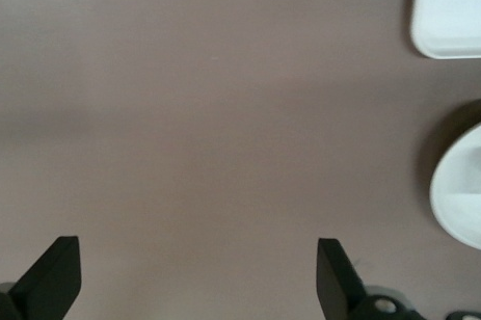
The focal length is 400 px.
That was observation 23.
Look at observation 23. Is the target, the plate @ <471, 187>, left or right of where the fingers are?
right

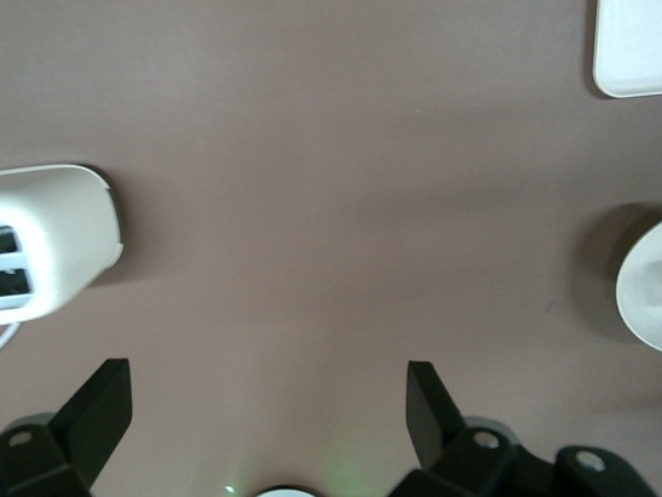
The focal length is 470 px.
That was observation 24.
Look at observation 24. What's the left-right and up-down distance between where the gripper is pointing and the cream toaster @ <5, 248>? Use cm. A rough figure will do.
left: 27 centimeters / up: 0 centimeters

